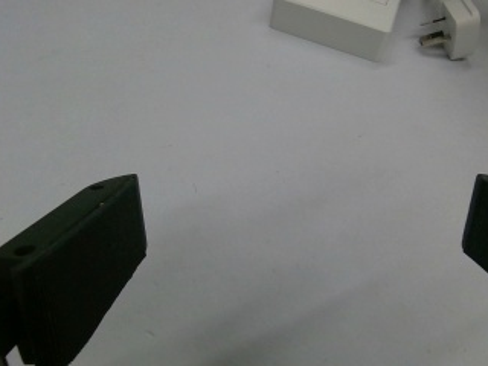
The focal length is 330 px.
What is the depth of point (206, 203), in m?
0.155
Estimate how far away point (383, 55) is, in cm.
24.7
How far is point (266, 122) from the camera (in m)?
0.190
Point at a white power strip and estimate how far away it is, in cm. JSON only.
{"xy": [345, 25], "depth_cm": 22.8}
